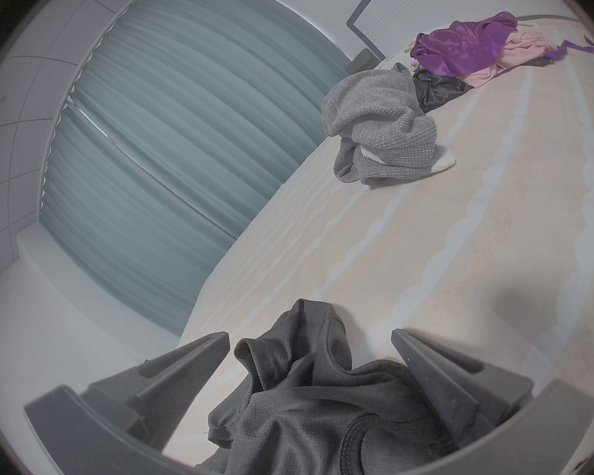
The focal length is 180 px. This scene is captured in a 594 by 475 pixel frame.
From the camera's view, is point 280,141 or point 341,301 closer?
point 341,301

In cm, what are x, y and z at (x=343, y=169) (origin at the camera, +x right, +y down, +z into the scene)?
(7.8, -11.8, 29.1)

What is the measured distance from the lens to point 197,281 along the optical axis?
62.32 inches

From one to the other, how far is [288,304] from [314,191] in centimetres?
27.3

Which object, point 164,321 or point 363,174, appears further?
point 164,321

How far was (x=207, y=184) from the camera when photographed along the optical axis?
1.260 m

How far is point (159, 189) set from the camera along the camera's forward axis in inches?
47.46

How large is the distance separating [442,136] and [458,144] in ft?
0.114

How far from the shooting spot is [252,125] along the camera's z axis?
1.149 metres

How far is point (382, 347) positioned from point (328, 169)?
0.410m

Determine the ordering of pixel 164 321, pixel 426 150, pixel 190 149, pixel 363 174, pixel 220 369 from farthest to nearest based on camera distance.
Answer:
1. pixel 164 321
2. pixel 190 149
3. pixel 220 369
4. pixel 363 174
5. pixel 426 150

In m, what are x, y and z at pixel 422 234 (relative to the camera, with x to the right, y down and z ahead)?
(0.091, -0.003, 0.111)

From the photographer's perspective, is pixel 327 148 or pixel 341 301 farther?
pixel 327 148

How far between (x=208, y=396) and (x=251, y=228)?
0.738 meters

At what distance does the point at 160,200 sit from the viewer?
124.0 cm

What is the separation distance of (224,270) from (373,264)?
73.8cm

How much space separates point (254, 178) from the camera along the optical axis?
4.261 feet

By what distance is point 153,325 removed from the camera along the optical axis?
5.514 ft

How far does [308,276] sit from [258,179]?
124.7cm

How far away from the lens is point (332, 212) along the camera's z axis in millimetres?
250

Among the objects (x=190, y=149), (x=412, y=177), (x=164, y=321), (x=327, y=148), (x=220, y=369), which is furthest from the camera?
(x=164, y=321)

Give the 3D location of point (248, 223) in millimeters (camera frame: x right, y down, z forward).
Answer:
(-392, -116, 1416)

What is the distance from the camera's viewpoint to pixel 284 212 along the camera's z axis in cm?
49.1
